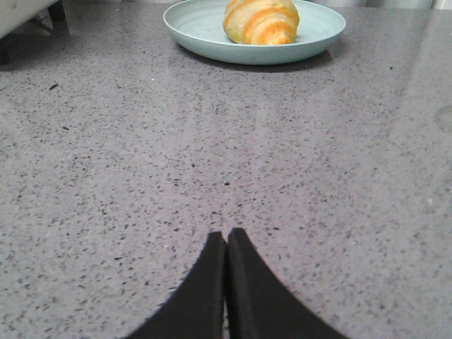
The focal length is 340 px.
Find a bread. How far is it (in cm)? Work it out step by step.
Location: (261, 20)
Opposite edges: (223, 22), (299, 22)
Size in pixels = 299 - 223 = 76 px
Real size ~ 8.1 cm
Distance from the camera = focal length * real size / size in pixels = 340 * 8.1 / 76 = 36.2 cm
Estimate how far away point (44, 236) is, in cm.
17.1
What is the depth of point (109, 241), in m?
0.170
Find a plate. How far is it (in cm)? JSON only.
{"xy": [197, 24], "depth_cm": 44.2}
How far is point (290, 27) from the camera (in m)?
0.351
